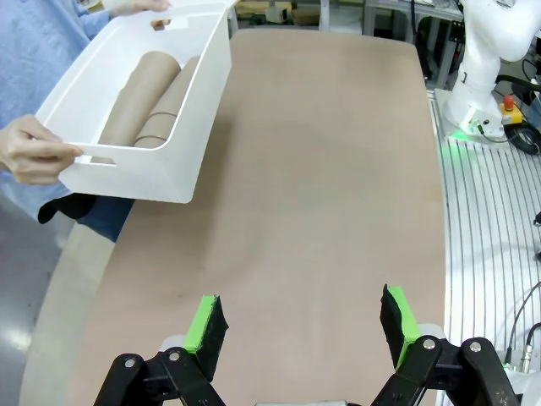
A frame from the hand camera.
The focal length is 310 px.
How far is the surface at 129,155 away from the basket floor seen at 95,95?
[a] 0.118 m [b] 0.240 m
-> [b]
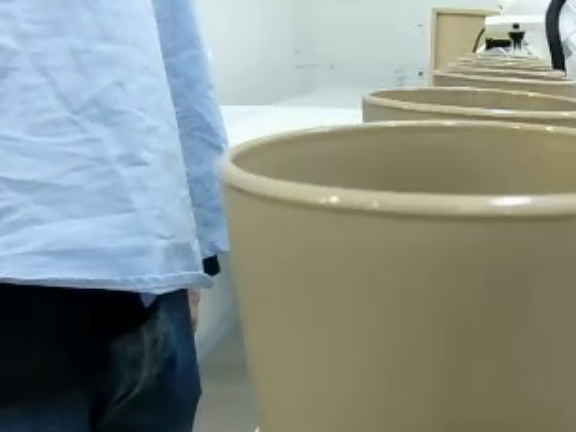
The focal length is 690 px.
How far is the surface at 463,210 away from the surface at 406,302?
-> 0.012 m
